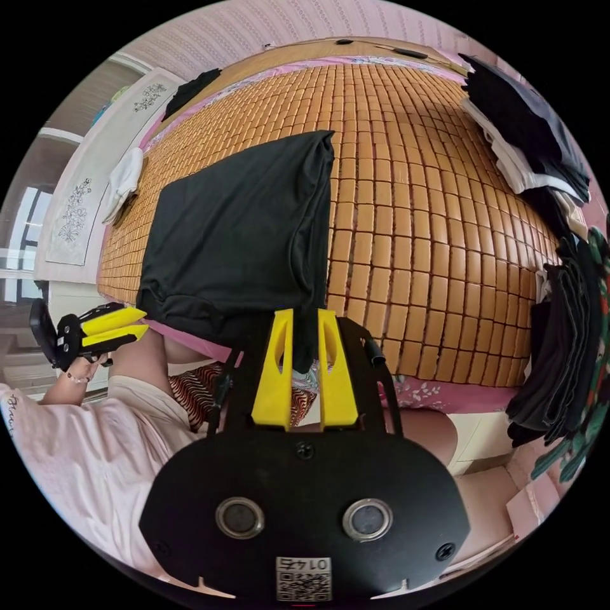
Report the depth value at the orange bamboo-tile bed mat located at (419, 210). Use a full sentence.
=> Measured from the camera, the orange bamboo-tile bed mat located at (419, 210) is 15.6 centimetres away.
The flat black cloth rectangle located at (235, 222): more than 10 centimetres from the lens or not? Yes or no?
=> Yes.
